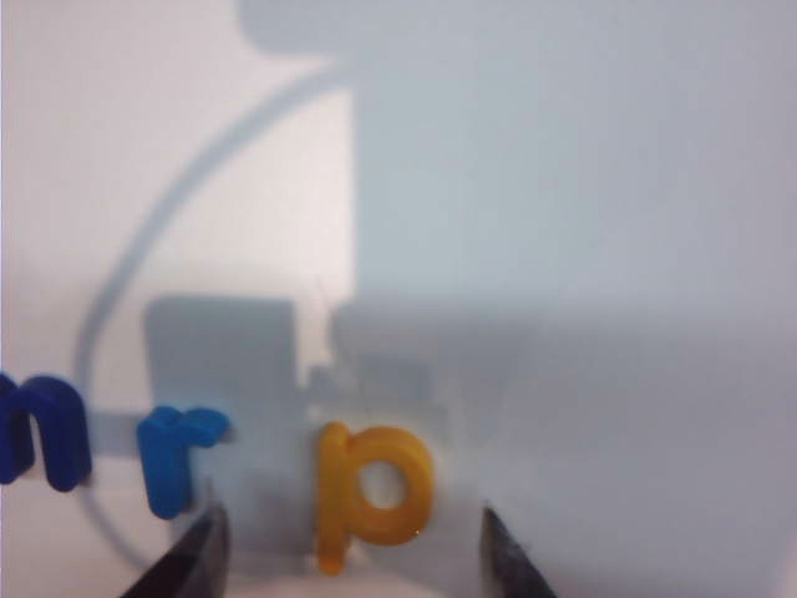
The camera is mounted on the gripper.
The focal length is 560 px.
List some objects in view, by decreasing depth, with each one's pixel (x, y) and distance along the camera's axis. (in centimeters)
- orange plastic letter: [343, 510]; 11.2 cm
- blue plastic letter: [59, 410]; 11.1 cm
- blue plastic letter: [166, 435]; 11.0 cm

